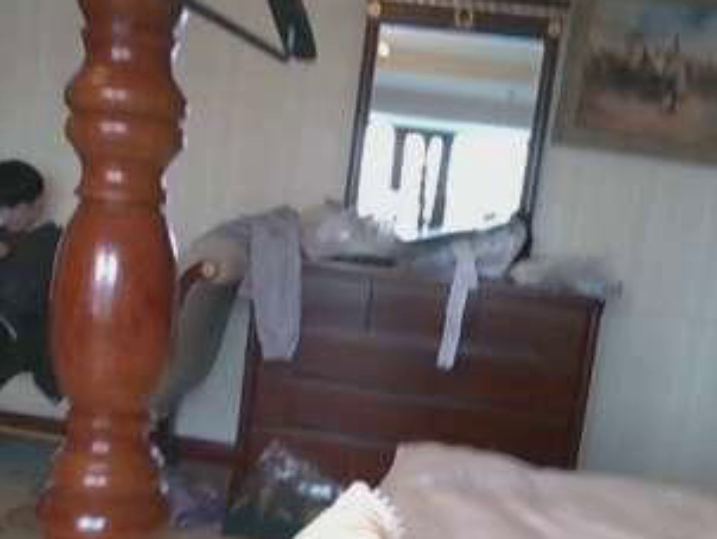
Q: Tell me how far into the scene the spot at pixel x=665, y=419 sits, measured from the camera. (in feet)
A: 12ft
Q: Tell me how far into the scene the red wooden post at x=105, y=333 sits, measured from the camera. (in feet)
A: 2ft
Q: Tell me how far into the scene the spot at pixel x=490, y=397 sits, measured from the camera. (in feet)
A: 10ft
